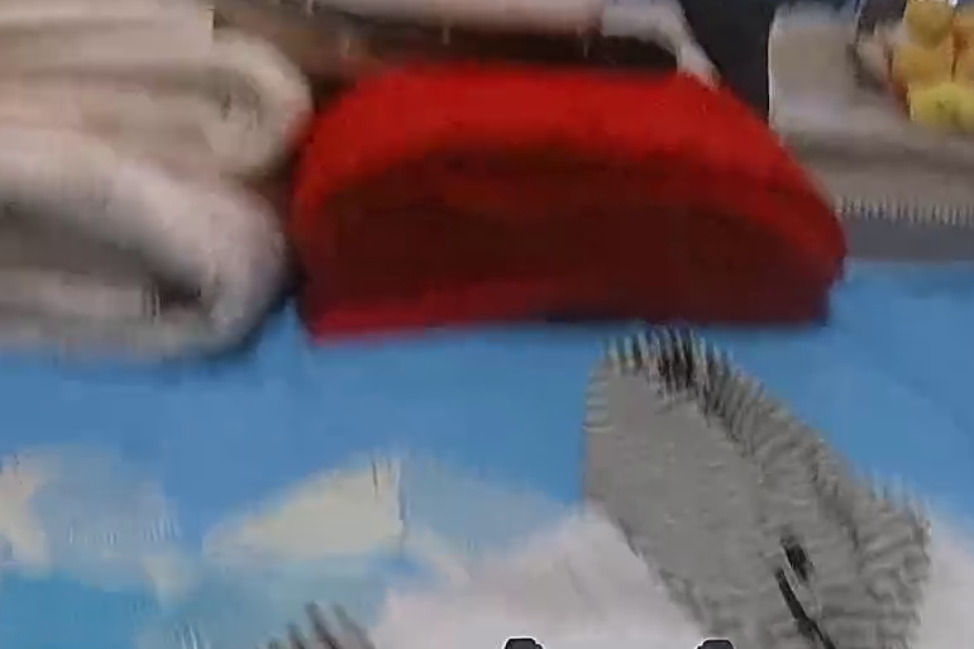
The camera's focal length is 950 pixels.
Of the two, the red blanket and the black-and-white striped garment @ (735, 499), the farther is the red blanket.
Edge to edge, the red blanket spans twenty-six centimetres.
